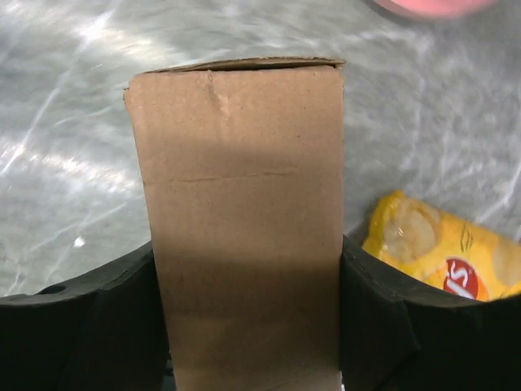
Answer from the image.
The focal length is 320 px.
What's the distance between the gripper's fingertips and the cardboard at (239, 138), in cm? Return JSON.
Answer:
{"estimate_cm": 7}
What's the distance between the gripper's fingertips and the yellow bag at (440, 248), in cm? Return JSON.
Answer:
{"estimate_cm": 22}
